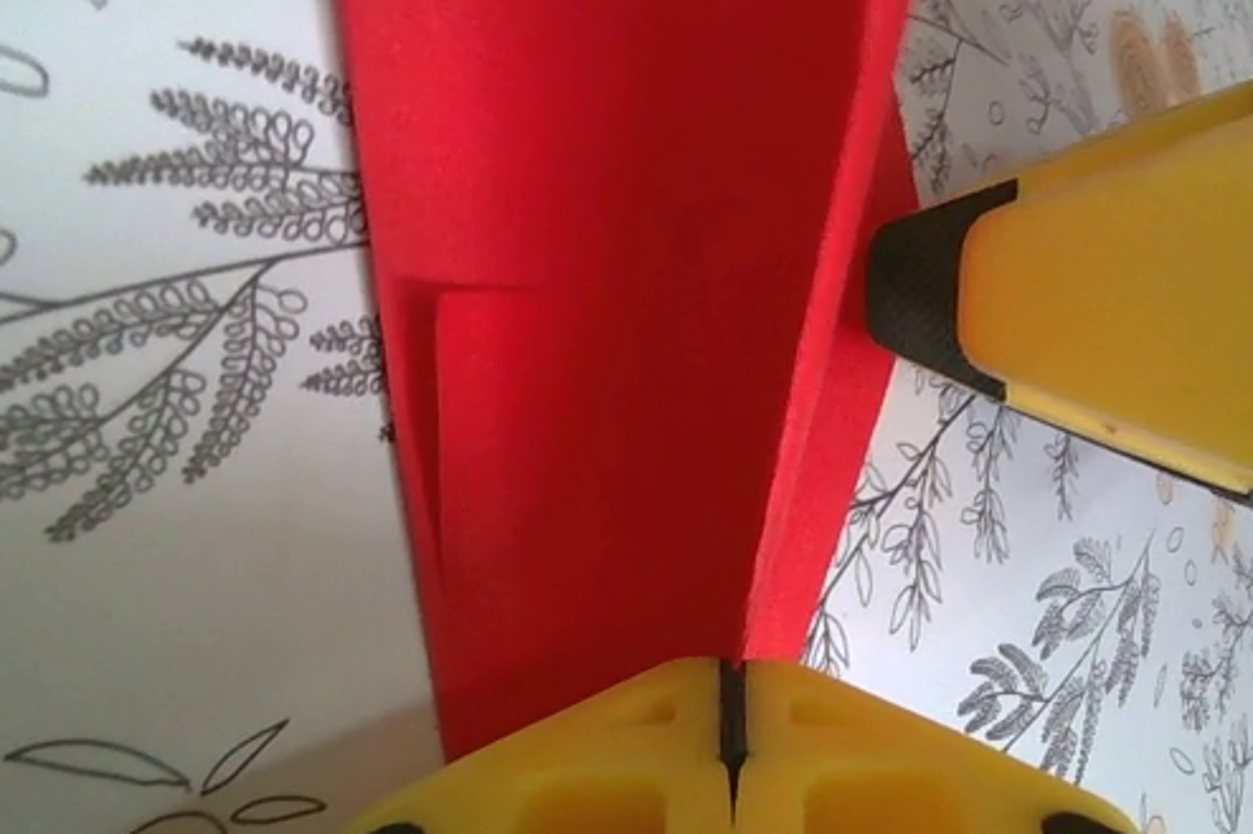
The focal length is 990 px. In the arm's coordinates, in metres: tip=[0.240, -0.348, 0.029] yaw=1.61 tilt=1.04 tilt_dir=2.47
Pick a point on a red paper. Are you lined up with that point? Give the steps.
Red paper: pixel (607, 193)
Spot straight below the gripper: (632, 699)
Offset right in the picture ~ -0.012 m
Offset up in the picture ~ 0.050 m
Picture right, in the arm's axes = (cos(yaw), sin(yaw)) = (cos(1.61), sin(1.61)) = (-0.039, 0.999)
Picture up, in the arm's axes = (-sin(yaw), cos(yaw)) = (-0.999, -0.039)
Move = offset right * picture right + offset up * picture up = -0.012 * (-0.039, 0.999) + 0.050 * (-0.999, -0.039) = (-0.049, -0.014) m
New position = tip + move = (0.240, -0.348) + (-0.049, -0.014) = (0.191, -0.362) m
Length of the move = sqrt((-0.049)**2 + (-0.014)**2) = 0.051 m
Lined up (within 0.02 m)? 0.051 >= 0.02, so no
